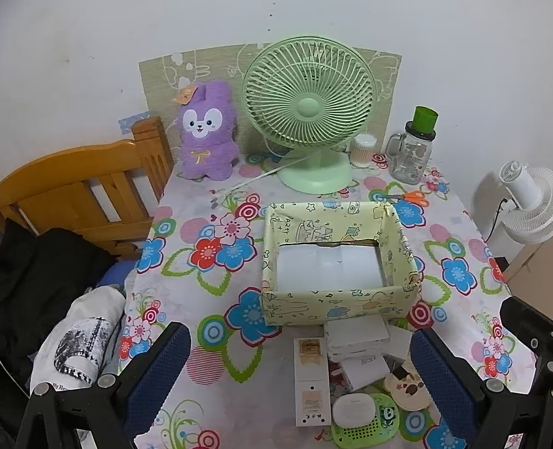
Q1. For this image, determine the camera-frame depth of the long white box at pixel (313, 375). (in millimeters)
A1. 296

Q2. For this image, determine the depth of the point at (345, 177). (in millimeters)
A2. 582

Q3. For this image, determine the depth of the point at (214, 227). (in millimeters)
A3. 503

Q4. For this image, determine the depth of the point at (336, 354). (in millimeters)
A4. 300

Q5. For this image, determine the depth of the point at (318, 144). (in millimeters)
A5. 456

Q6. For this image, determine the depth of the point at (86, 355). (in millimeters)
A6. 420

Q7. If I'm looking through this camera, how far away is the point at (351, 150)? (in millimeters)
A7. 627

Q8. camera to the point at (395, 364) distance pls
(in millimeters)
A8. 303

